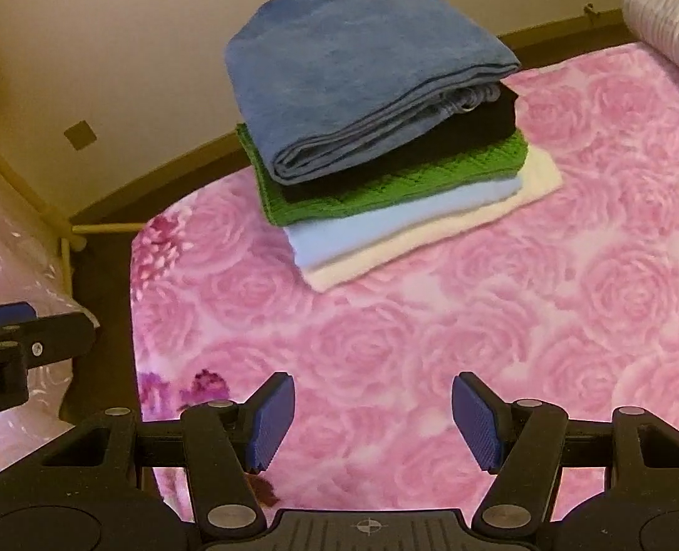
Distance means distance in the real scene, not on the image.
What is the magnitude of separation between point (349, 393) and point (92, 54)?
4.334 feet

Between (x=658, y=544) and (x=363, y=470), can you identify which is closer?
(x=658, y=544)

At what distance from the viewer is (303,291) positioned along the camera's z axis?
20.49 inches

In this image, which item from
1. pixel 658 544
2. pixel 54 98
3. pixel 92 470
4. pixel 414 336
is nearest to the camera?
pixel 658 544

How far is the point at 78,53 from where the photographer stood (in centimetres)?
113.9

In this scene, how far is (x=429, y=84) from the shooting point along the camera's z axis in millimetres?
400

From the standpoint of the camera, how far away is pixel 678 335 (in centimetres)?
39.6

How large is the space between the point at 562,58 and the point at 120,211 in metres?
1.812

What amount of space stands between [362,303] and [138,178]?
140.4 centimetres

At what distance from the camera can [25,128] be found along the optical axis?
4.110ft

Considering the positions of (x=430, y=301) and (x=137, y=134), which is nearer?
(x=430, y=301)

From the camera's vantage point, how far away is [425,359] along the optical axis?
450mm

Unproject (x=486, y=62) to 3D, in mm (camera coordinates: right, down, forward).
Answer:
(138, -205, 393)

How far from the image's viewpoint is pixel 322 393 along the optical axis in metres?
0.454

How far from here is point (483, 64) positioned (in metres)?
0.394

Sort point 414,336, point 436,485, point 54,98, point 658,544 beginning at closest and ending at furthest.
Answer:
point 658,544 → point 436,485 → point 414,336 → point 54,98

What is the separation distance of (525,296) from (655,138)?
13.29 inches

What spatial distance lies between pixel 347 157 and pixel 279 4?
0.922 ft

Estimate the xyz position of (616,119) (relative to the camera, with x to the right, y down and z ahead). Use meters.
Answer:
(0.399, -0.229, 0.557)

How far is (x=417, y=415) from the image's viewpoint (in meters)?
0.421

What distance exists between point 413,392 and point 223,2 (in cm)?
126.8

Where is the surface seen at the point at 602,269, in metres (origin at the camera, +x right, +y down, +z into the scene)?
(0.291, -0.006, 0.455)

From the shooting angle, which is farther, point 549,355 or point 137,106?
point 137,106
